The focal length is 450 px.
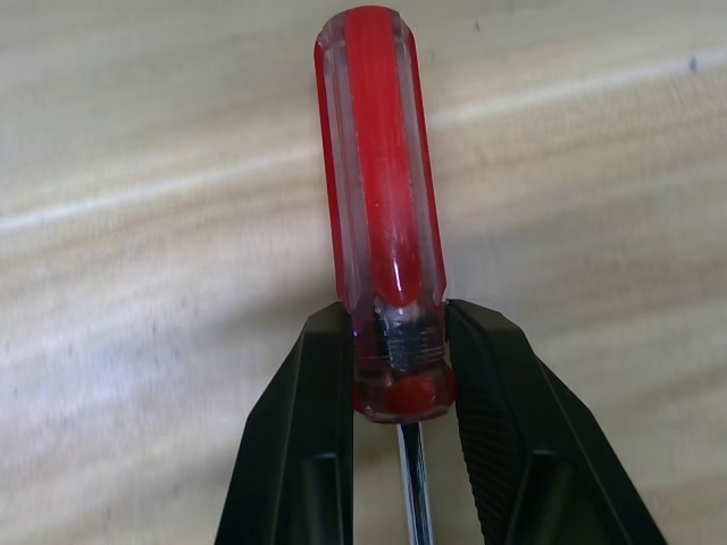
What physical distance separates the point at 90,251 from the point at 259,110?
5.4cm

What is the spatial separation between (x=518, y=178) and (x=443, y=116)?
24mm

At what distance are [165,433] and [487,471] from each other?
74mm

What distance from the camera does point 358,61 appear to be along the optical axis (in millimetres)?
93

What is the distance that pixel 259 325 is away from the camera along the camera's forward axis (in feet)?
0.349

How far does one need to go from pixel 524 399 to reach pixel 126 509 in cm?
9.4

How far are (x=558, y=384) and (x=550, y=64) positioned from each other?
0.278ft

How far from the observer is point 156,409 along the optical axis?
105mm

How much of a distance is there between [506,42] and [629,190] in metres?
0.048

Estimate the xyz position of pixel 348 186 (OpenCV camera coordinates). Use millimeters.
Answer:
(-3, -18, 94)

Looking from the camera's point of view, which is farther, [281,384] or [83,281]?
[83,281]

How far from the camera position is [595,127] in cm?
11.1

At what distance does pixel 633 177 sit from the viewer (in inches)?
4.30

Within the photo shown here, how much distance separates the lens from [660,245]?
0.107 metres

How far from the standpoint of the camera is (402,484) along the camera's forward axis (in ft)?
0.313

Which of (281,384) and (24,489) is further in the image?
(24,489)

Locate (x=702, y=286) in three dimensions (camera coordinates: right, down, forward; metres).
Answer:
(0.082, 0.003, 0.106)

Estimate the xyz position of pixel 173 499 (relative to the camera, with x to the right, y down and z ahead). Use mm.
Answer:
(-44, 52, 103)

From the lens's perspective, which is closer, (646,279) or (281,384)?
(281,384)

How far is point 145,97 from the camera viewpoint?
113 mm

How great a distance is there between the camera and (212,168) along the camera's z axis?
110mm
